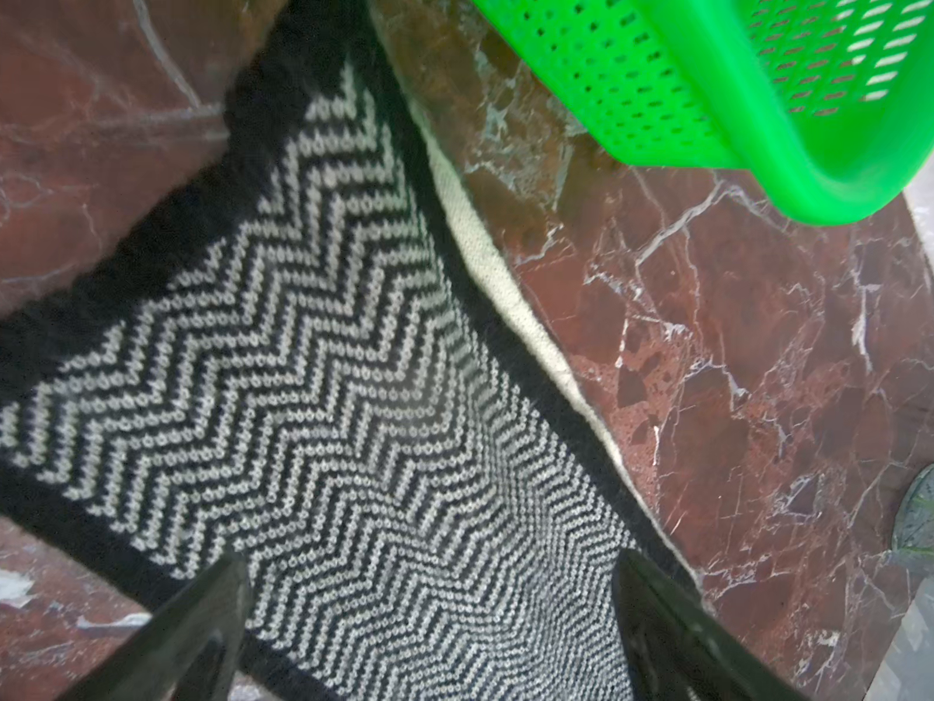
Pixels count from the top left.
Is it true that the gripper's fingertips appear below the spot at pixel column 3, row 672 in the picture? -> no
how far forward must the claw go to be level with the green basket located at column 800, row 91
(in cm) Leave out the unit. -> 14.2
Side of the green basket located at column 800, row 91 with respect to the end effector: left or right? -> right
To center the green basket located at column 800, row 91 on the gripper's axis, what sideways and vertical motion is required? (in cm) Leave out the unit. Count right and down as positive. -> 16.6, -10.5
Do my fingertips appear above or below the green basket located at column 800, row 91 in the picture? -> below
